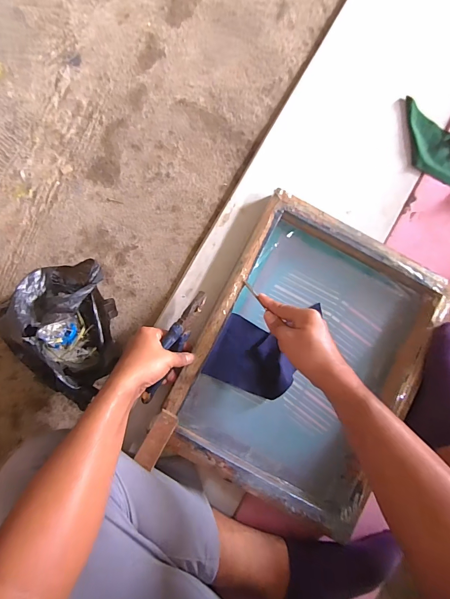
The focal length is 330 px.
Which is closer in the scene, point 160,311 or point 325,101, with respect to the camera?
point 160,311

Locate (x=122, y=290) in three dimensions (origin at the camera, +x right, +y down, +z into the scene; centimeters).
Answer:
(-18.3, -1.6, 55.8)

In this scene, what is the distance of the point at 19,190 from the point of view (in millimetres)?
533

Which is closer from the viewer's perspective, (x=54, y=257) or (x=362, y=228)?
(x=54, y=257)

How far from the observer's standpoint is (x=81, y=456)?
362mm

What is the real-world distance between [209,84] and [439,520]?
69.0 cm

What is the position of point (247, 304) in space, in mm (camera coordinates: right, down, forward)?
(33, 9, 581)

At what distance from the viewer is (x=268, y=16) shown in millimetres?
625

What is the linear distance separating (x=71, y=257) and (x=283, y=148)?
1.389 feet

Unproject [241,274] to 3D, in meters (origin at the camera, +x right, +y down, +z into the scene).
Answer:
(0.020, -0.041, 0.548)

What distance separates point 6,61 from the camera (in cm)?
53.3

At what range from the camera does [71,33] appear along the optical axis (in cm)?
55.8

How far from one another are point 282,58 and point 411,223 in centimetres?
37.7

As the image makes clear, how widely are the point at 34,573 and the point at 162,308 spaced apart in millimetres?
375

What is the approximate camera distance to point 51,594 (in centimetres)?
28.7

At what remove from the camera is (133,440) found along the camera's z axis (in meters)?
0.524

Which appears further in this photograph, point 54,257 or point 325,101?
point 325,101

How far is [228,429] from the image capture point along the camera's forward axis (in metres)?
0.560

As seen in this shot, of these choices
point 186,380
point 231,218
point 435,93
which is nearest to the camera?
point 186,380

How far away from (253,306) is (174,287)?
13.9 centimetres

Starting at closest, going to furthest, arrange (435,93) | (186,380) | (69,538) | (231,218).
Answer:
(69,538)
(186,380)
(231,218)
(435,93)

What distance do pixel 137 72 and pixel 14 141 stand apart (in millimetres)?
252

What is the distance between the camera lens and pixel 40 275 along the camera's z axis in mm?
436
